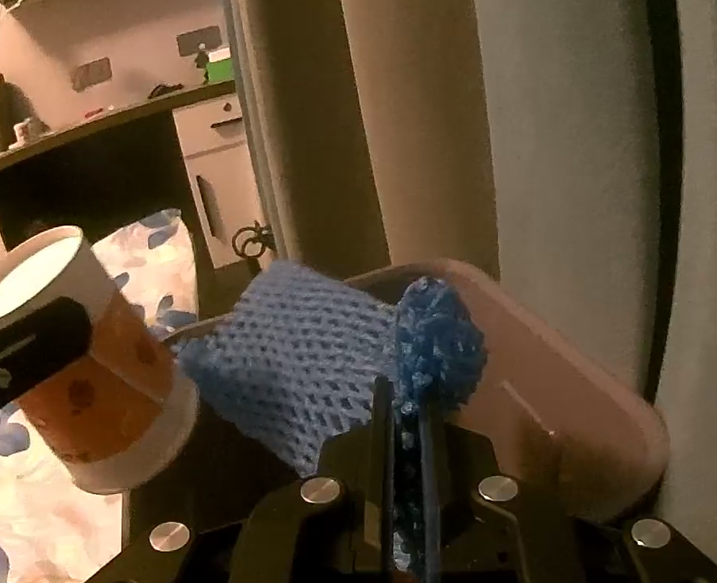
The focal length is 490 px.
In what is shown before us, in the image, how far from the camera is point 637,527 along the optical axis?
64mm

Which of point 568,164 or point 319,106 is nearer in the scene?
point 568,164

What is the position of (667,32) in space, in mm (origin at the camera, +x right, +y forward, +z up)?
(109, 133, 93)

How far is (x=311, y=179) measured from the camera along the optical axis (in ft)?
1.36

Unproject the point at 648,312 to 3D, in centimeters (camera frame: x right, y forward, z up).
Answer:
(12.2, 18.2, -1.0)

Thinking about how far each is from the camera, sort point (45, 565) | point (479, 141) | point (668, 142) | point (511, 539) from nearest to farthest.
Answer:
1. point (511, 539)
2. point (668, 142)
3. point (45, 565)
4. point (479, 141)

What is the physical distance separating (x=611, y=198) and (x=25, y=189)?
1785 mm

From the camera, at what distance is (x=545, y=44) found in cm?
17.9

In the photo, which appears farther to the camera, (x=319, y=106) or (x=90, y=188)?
(x=90, y=188)

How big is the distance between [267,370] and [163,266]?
0.40 m

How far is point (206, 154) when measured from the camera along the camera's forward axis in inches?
52.91

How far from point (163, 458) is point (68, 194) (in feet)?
5.43

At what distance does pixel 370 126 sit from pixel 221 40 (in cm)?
168.9

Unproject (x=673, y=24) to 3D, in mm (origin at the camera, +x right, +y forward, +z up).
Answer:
(111, 131, 96)

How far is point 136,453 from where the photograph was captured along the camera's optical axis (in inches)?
6.07

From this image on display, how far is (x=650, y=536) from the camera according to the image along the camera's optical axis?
6.1 centimetres

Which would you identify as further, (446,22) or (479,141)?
(479,141)

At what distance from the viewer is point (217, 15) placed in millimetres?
1658

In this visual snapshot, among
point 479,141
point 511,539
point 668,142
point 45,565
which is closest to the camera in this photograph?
point 511,539

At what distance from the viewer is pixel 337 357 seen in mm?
156

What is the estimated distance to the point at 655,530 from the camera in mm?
62

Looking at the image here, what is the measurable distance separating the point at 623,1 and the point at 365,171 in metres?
0.28

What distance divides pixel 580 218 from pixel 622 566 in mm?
170
